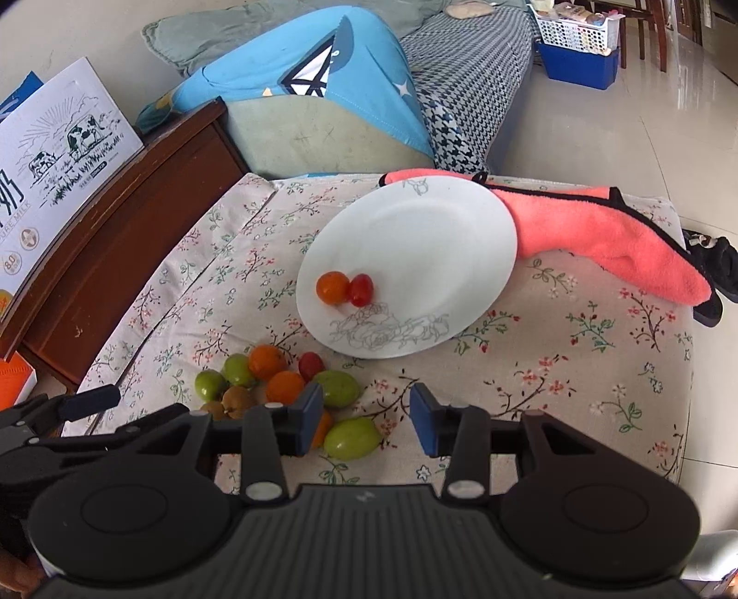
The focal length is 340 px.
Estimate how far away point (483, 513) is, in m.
0.049
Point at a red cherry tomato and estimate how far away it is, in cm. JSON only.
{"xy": [362, 288], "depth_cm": 28.6}
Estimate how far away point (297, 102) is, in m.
0.406
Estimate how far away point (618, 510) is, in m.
0.041
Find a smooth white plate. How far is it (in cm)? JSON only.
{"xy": [434, 242], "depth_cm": 30.6}
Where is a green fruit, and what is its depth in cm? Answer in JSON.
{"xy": [352, 439], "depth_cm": 20.7}
